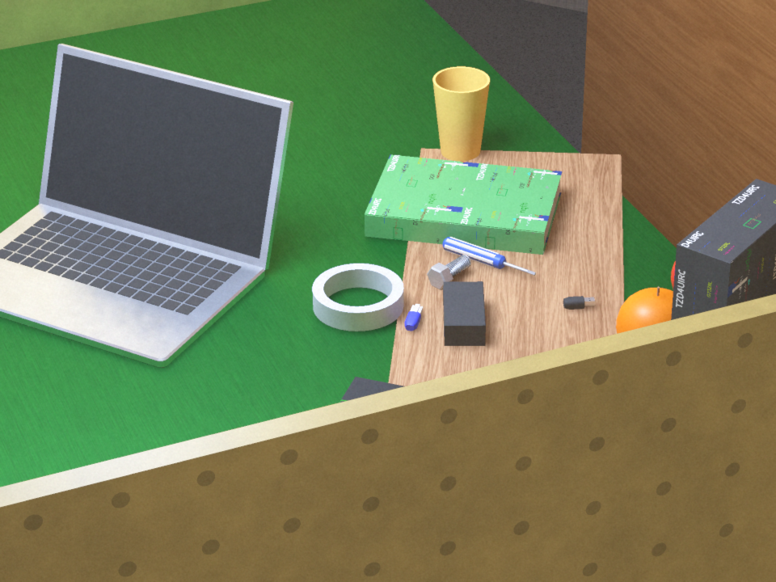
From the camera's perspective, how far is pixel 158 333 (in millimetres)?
2299

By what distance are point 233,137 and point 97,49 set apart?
1.875 feet

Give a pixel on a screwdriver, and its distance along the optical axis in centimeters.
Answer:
(478, 254), 242.2 centimeters

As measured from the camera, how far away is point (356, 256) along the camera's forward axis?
2449mm

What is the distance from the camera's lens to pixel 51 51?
290.0 cm

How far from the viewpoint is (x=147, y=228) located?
2470mm

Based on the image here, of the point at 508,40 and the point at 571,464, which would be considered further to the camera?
the point at 508,40

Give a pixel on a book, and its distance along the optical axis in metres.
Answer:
[464,204], 2.483 metres

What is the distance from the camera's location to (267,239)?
240.0cm

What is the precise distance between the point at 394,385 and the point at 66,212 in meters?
0.527

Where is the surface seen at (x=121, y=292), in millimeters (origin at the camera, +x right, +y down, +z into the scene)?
(-294, 1, 2366)

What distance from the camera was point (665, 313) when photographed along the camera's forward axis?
2213mm

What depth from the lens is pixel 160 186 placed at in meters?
2.453

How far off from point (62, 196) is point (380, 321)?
1.470 ft

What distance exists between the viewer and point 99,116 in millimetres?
2476

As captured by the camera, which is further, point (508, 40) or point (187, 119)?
point (508, 40)

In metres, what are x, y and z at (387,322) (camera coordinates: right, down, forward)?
(0.000, 0.034, 2.324)

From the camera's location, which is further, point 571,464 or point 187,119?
point 187,119

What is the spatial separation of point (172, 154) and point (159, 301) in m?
0.190
